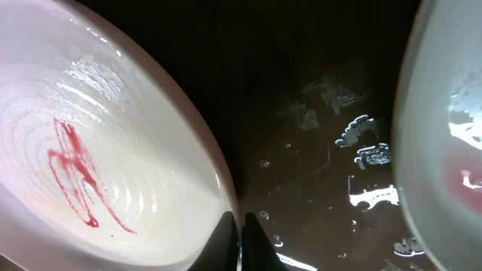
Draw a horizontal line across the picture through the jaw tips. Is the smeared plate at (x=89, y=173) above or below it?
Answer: above
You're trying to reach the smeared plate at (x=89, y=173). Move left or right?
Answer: left
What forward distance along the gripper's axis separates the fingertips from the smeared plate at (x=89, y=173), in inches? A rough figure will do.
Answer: 1 inch
